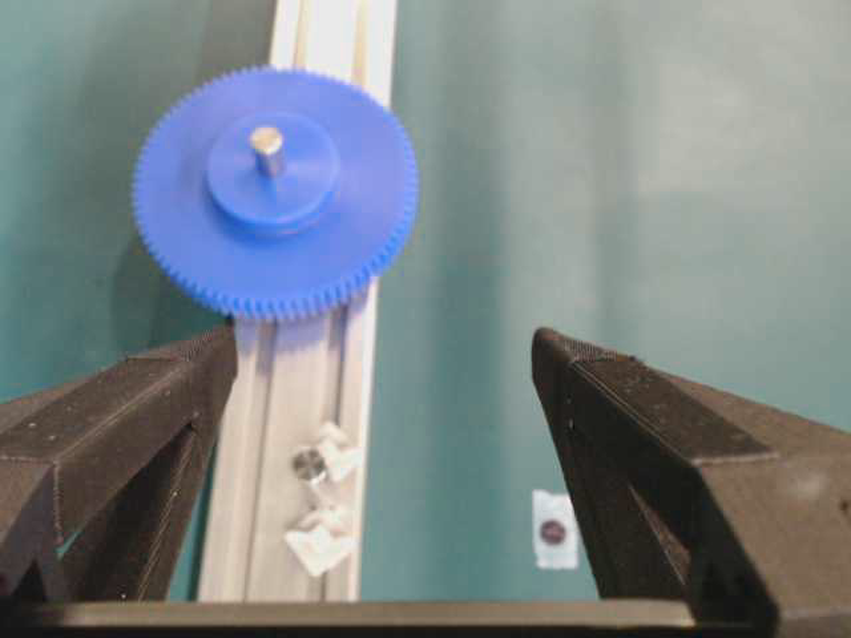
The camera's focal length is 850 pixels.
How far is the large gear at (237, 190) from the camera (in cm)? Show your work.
Real span ≈ 12.5 cm
Edges: (134, 179), (416, 210)
Span in the image = √((416 - 134)² + (210 - 179)²) = 284 px
Depth = focal length × real span / span in the image = 850 × 12.5 / 284 = 37.4 cm
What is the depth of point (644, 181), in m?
0.448
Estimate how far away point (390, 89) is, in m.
0.470
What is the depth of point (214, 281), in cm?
35.1
